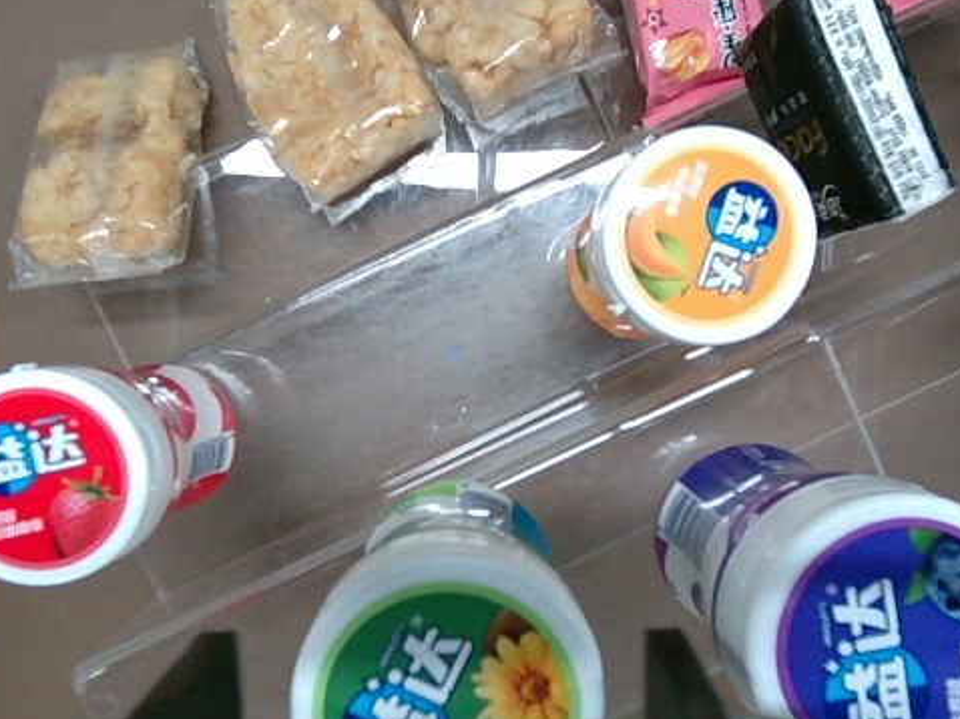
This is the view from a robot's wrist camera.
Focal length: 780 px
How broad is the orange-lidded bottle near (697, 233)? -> 5.6 cm.
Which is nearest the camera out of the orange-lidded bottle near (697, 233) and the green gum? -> The green gum.
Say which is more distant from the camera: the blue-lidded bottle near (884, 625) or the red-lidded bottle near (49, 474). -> The red-lidded bottle.
